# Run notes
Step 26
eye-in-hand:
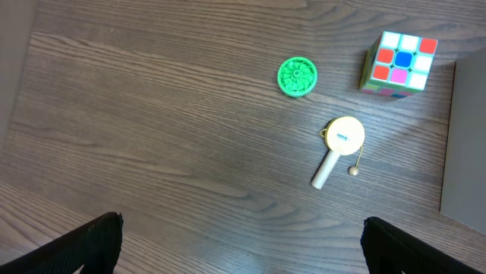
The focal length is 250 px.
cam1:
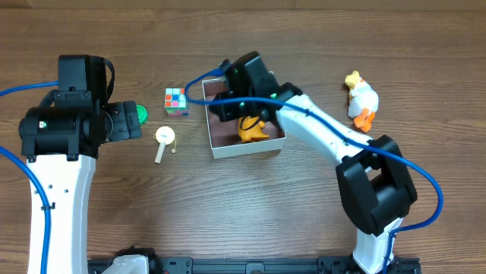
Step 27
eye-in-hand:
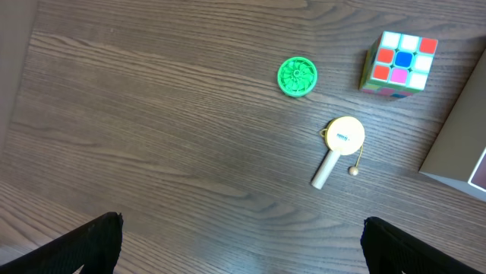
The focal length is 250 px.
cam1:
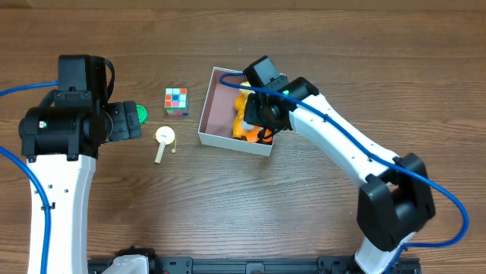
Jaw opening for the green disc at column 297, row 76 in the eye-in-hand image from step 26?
5.2 cm

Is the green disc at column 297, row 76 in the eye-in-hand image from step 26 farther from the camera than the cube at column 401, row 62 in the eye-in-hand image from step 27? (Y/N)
Y

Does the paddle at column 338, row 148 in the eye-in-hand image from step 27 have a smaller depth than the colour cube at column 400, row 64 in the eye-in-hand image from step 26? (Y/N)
N

